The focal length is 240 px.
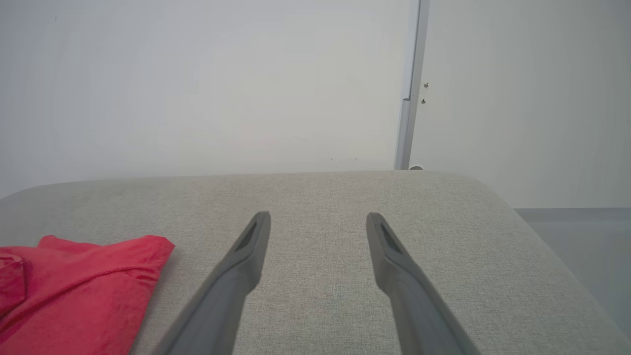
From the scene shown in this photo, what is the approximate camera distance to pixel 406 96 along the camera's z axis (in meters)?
0.588

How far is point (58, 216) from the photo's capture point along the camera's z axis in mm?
397

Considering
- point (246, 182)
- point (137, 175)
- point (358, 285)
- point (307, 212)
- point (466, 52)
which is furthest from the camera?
point (137, 175)

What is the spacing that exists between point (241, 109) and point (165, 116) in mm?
202

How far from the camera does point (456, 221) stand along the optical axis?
331 millimetres

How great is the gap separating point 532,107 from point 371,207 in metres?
0.590

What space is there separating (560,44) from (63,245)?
1.011 m

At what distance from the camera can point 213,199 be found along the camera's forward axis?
397 millimetres

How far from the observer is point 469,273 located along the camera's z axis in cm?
25.5

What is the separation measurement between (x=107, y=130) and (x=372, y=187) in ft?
2.336

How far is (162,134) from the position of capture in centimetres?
63.9

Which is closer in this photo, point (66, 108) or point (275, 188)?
point (275, 188)

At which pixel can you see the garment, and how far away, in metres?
[74,291], 0.206 metres

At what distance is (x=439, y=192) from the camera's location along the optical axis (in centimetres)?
39.6

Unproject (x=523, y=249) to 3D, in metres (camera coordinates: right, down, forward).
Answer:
(0.248, 0.085, 0.281)

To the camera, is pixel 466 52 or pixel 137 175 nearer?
pixel 466 52

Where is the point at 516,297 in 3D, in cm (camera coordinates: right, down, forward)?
(19.5, 11.6, 22.8)

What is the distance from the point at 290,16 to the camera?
1.646ft
